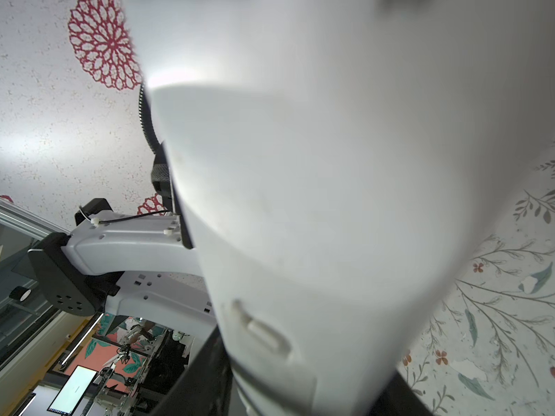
Question: Given the surface at column 502, row 304 and the surface at column 112, row 150, return the one farther from the camera.
Answer: the surface at column 112, row 150

Question: What is the Euclidean distance between the surface at column 112, row 150 and the surface at column 143, row 178? Round it.
Answer: roughly 9 centimetres

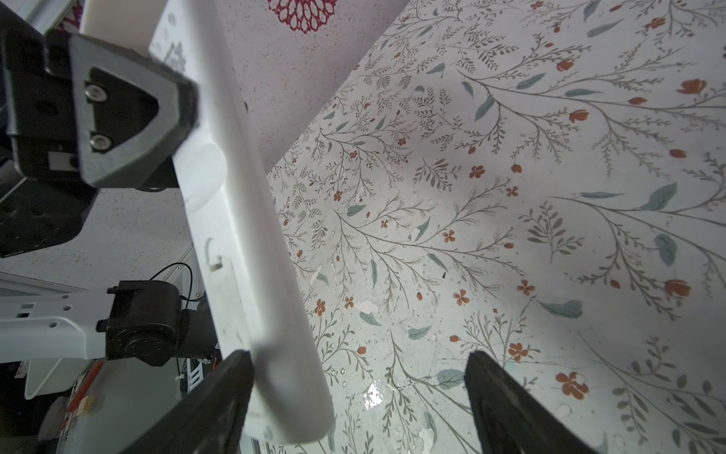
Question: Given the surface at column 478, row 421 and the surface at column 413, row 403, return the one farther from the camera.
Answer: the surface at column 413, row 403

Question: What is the Euclidean distance between the surface at column 95, row 100 and the surface at column 262, row 117? Round it.
Answer: roughly 50 centimetres

